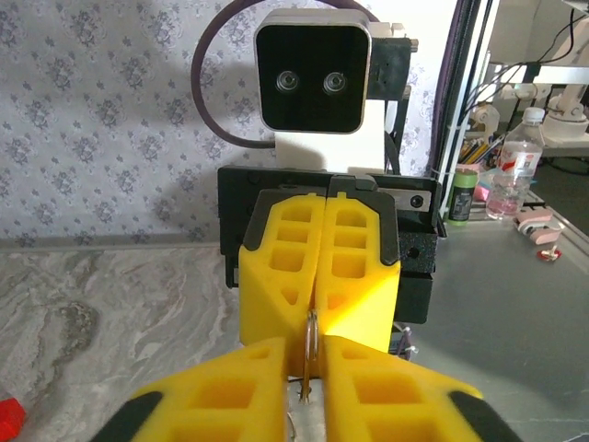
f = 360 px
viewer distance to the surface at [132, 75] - 58.6 cm
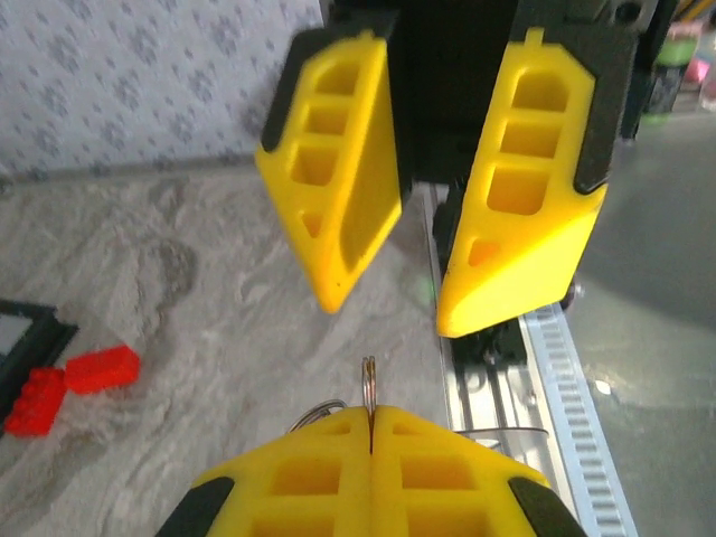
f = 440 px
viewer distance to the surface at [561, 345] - 42.9 cm
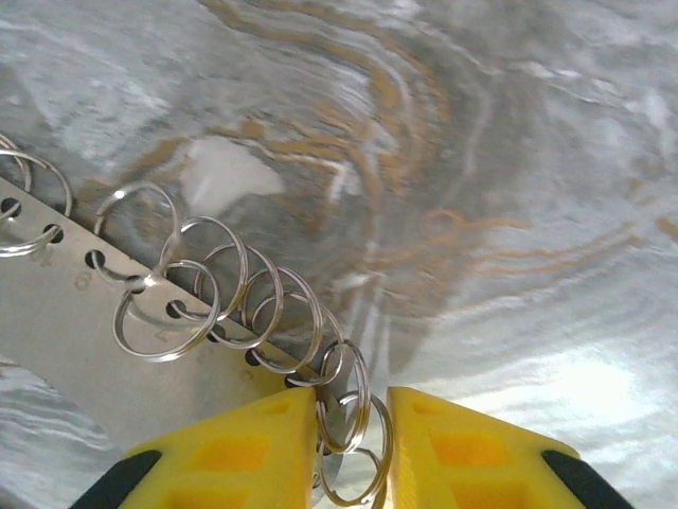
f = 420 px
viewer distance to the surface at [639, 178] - 10.0 cm
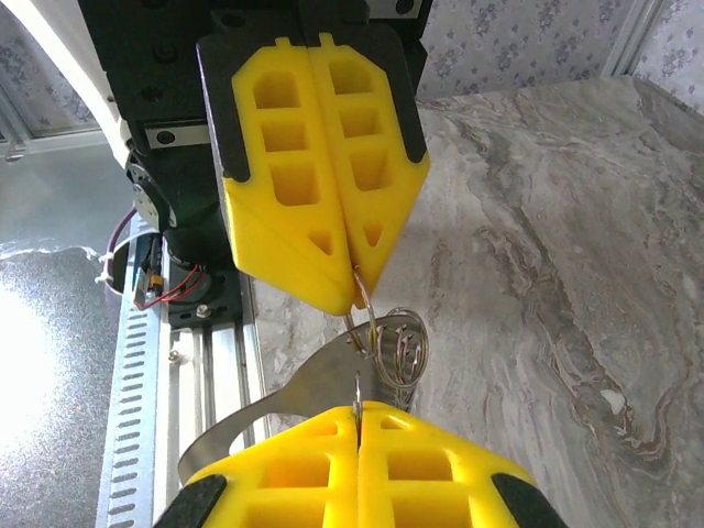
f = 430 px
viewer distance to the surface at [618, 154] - 60.4 cm
